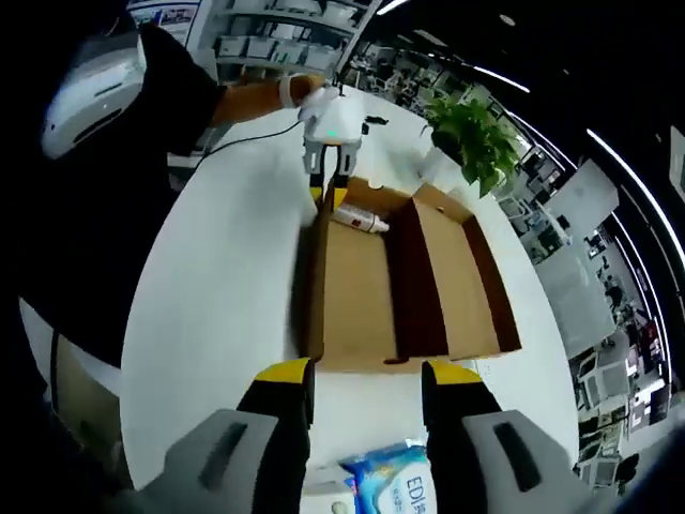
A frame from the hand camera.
Seen from the camera, of the shoe box at (401, 284) and the white table at (226, 289) the further one is the shoe box.
The camera sees point (289, 266) at a depth of 329 millimetres.
Point (246, 350) appears at a camera distance of 236 millimetres.
The range from the camera to point (314, 317) is 243 millimetres.
The z-distance from the camera to point (410, 198) is 413 millimetres.
Point (397, 79) has a depth from the camera of 4177 millimetres.
The distance between the lens and point (368, 314) is 337 millimetres.
